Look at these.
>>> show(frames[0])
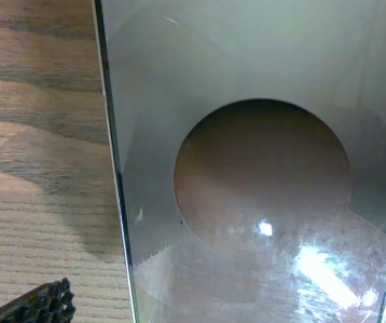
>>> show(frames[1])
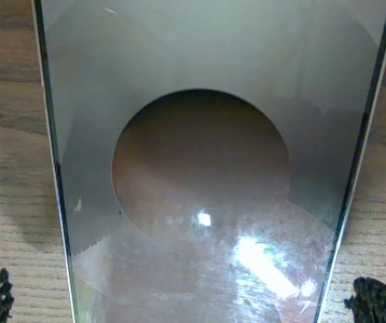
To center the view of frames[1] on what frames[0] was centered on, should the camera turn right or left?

Left.

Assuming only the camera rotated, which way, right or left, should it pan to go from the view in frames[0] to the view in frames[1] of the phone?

Right.

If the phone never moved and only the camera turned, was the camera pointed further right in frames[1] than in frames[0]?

Yes.

